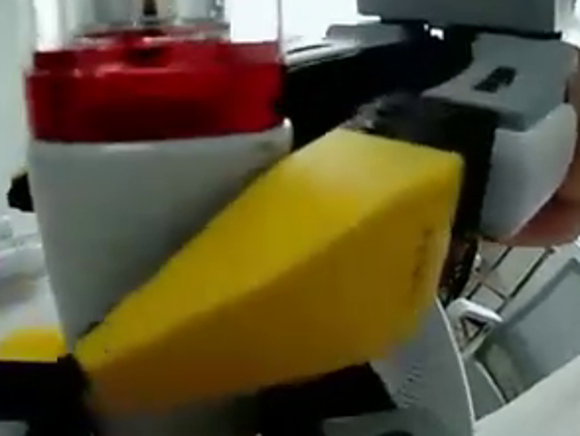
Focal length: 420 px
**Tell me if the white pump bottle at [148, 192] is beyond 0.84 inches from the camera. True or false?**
True

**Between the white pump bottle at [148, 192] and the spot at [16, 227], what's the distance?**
12.2 inches

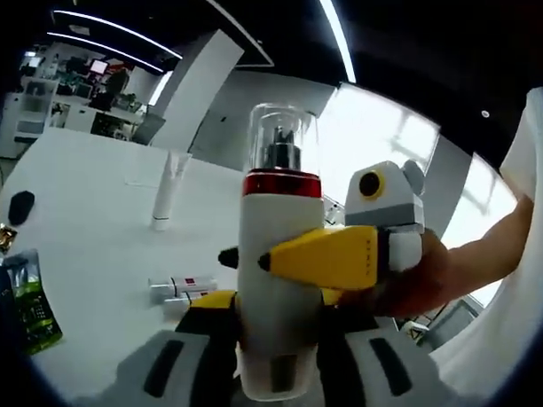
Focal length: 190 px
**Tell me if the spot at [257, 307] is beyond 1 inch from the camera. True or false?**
True

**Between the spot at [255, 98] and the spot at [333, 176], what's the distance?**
78.4 inches

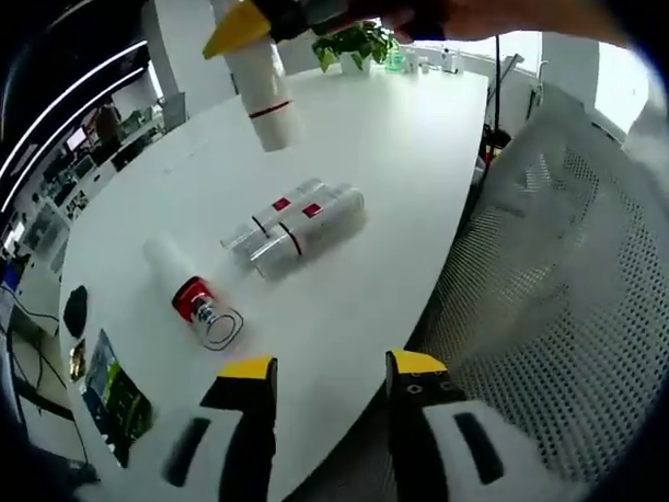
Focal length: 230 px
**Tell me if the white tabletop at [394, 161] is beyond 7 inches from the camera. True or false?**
True

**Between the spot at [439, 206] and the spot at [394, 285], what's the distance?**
4.5 inches

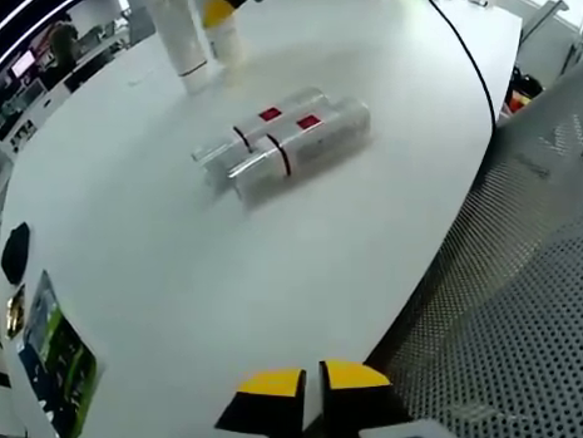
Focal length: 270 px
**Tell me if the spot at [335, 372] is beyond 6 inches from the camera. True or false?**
False

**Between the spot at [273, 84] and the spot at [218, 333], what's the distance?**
10.7 inches

